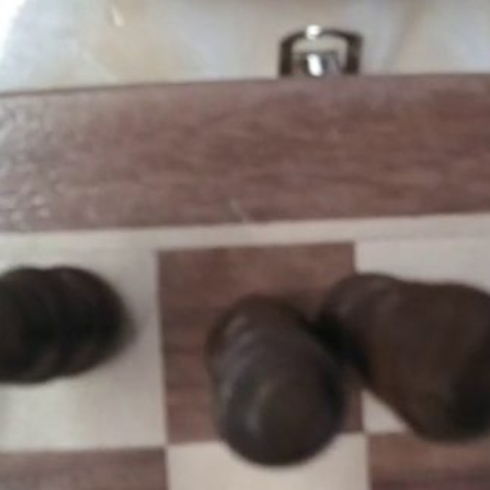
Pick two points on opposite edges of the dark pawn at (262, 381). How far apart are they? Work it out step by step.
Real size ≈ 1.3 cm
Edges: (213, 385), (343, 375)
Size in the image = sqrt((343 - 213)^2 + (385 - 375)^2) = 130 px
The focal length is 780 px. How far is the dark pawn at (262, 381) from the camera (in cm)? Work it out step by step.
Depth = focal length * real size / size in the image = 780 * 1.3 / 130 = 7.8 cm
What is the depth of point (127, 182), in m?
0.118
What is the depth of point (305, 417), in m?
0.071
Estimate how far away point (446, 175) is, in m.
0.121
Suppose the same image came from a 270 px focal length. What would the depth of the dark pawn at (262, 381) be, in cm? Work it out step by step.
Depth = focal length * real size / size in the image = 270 * 1.3 / 130 = 2.7 cm
